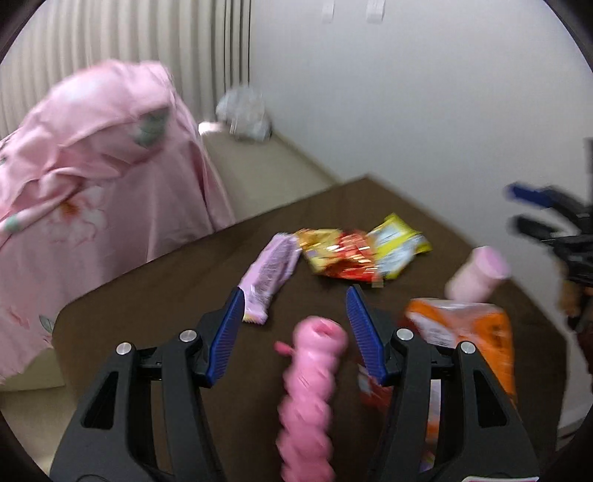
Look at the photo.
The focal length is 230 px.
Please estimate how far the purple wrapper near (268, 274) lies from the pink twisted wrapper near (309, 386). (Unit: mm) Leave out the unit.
108
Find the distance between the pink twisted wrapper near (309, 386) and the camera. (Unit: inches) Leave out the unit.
5.1
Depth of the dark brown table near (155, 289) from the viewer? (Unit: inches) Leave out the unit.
7.4
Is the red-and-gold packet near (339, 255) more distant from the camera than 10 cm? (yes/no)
Yes
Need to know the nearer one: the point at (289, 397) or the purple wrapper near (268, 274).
point at (289, 397)
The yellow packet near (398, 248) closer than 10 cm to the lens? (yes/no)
No
